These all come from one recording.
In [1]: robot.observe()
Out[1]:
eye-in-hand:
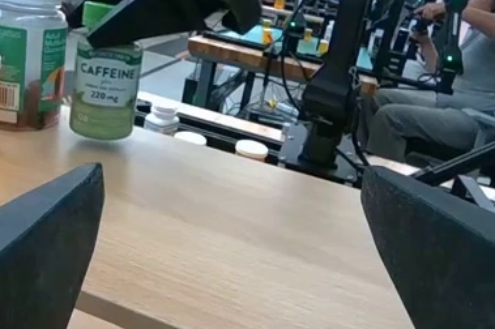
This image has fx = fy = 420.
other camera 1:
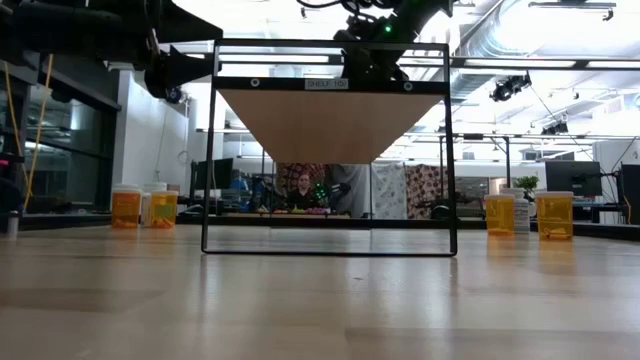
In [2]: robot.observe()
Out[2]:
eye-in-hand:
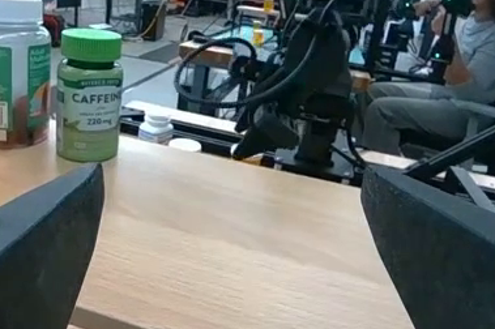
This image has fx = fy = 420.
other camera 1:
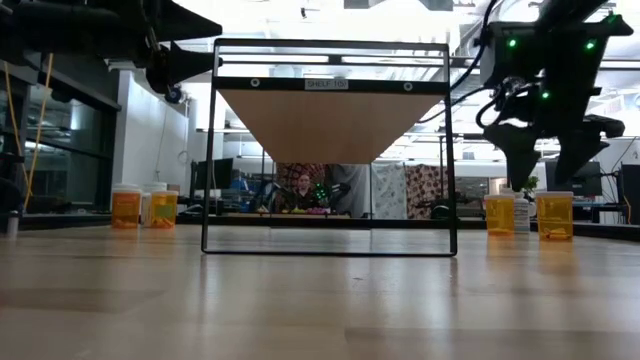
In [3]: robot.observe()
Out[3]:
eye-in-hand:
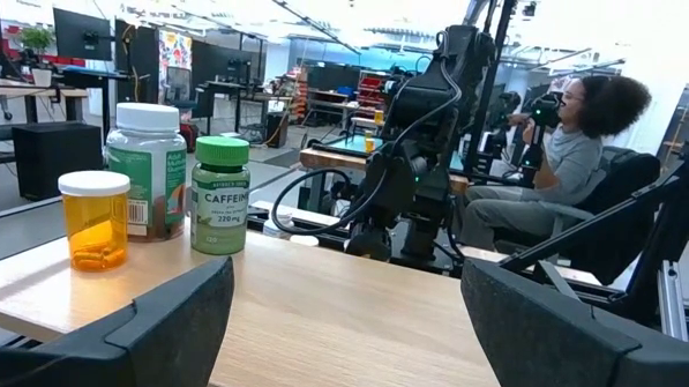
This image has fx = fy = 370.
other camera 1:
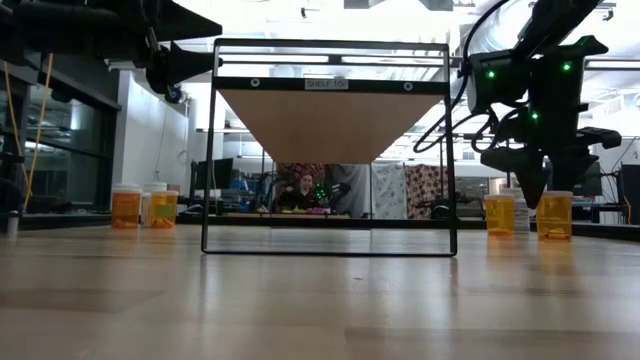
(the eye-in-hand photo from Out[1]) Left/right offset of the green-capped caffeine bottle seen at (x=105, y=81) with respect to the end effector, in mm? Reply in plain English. Around 83 millimetres left.
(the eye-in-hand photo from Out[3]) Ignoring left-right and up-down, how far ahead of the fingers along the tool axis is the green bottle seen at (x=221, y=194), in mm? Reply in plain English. 198 millimetres from the fingertips.
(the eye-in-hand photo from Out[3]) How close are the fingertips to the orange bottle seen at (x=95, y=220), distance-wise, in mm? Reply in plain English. Estimated at 234 millimetres.
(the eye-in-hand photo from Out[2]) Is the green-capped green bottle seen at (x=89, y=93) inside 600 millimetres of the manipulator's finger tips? yep
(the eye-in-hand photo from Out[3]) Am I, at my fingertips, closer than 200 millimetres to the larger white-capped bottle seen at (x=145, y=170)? nope
